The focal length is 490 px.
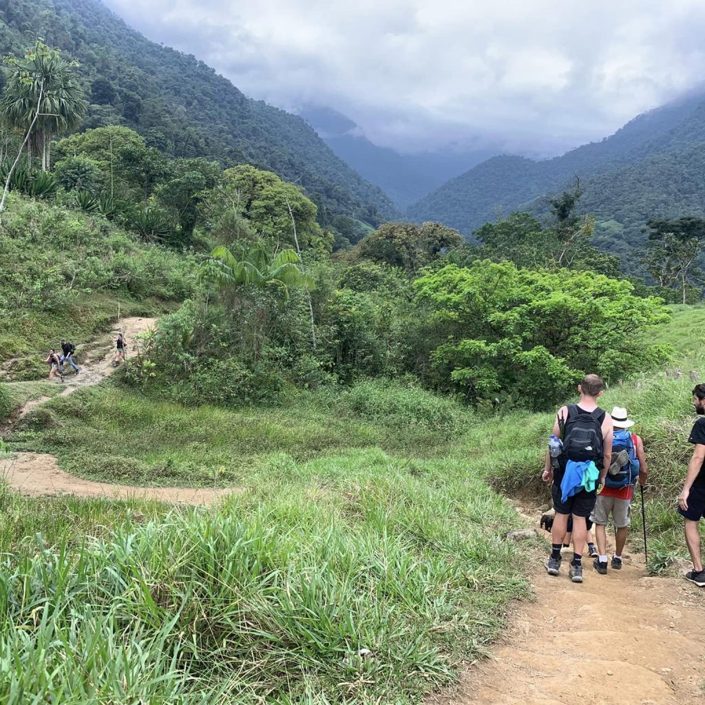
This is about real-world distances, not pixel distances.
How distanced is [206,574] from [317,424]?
378 inches

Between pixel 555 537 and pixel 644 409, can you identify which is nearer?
pixel 555 537

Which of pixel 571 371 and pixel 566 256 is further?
pixel 566 256

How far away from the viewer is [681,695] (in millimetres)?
2416

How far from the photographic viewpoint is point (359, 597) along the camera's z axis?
2775 mm

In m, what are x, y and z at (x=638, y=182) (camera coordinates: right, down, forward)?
(38.84, -23.04, 65.94)

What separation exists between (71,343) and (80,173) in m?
17.5

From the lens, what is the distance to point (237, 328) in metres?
14.9

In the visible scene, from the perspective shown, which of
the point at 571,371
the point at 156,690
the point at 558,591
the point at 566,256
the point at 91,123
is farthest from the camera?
the point at 91,123

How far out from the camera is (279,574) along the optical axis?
2.78 meters

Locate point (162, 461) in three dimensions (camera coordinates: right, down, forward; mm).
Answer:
(-3371, 1933, 8602)

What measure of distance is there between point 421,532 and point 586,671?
1747 mm

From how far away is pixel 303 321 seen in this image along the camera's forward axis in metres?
16.4

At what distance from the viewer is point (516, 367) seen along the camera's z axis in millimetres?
14938

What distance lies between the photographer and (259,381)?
14.0 m

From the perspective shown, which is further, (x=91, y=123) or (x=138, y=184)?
(x=91, y=123)

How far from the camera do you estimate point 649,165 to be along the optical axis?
71.9 meters

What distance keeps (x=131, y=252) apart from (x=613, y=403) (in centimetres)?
2050

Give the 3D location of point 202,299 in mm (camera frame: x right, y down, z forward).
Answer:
(-4782, -1674, 15438)

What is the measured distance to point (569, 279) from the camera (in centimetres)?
1510

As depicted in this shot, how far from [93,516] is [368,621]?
272 centimetres

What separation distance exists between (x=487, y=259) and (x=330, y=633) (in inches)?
589

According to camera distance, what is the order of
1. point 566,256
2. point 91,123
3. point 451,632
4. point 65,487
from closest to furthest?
1. point 451,632
2. point 65,487
3. point 566,256
4. point 91,123
